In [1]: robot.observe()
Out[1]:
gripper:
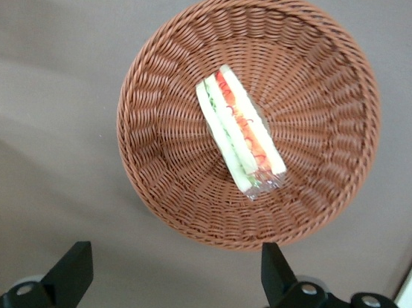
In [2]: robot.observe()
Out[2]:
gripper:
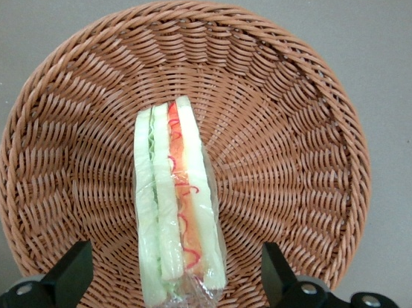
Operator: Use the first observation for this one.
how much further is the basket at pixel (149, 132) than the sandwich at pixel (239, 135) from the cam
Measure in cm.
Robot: Looks like 8.7cm.
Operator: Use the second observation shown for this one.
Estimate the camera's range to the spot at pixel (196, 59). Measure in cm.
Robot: I'd estimate 25.4cm.
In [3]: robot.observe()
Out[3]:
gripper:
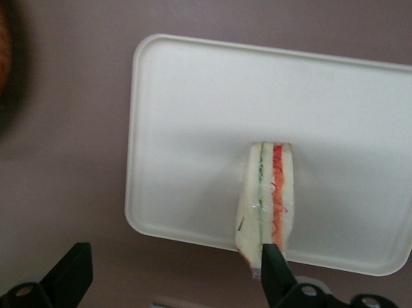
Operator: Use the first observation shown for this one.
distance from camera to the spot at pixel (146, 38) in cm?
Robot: Maybe 36.4cm.
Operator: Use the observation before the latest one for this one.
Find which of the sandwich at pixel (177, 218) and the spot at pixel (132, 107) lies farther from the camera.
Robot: That would be the spot at pixel (132, 107).
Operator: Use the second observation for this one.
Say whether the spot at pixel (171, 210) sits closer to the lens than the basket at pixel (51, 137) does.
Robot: yep
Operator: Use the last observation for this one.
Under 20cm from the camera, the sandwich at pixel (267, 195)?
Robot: nope
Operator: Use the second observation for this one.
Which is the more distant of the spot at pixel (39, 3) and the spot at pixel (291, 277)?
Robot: The spot at pixel (39, 3) is further.
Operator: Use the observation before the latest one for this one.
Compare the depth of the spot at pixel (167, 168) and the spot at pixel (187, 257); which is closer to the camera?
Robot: The spot at pixel (187, 257) is in front.
